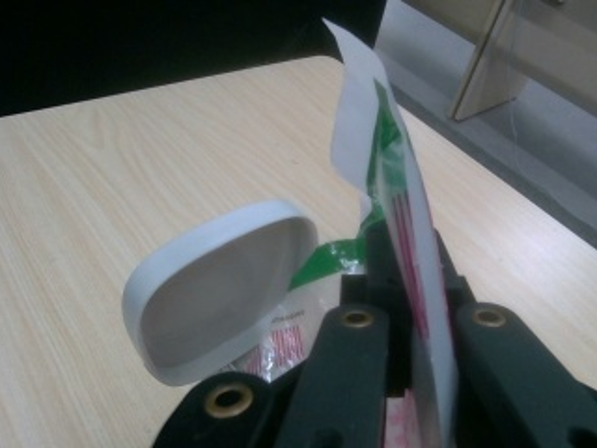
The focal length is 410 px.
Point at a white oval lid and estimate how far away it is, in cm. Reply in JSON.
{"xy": [217, 288], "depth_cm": 14.2}
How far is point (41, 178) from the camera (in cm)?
34.7
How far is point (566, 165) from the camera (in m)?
1.720
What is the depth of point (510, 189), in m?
0.484
